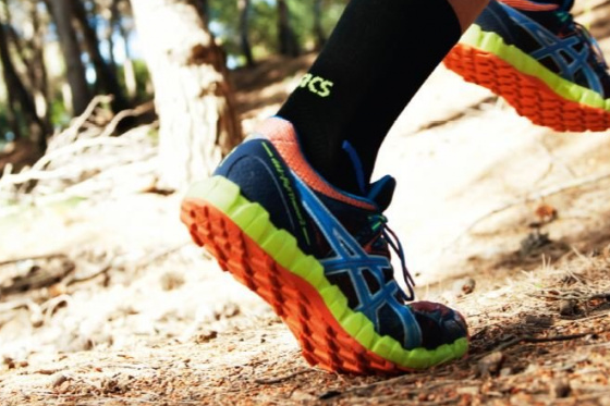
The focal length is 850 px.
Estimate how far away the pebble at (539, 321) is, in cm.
159.3
